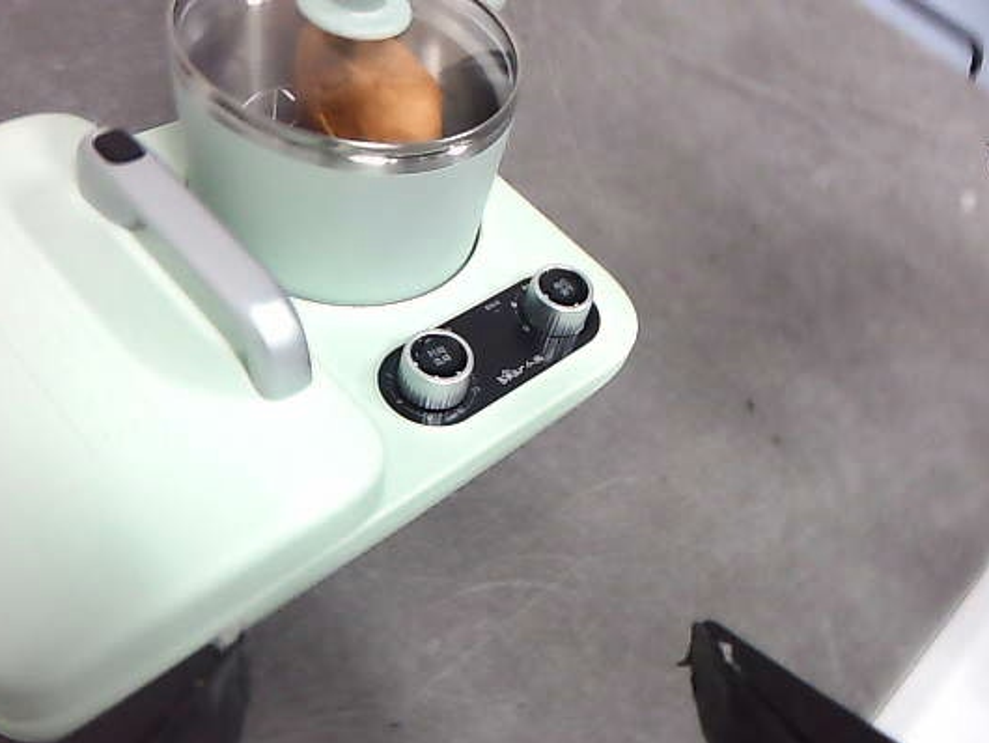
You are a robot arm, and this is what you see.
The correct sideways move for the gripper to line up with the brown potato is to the left.
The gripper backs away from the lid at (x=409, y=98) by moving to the right.
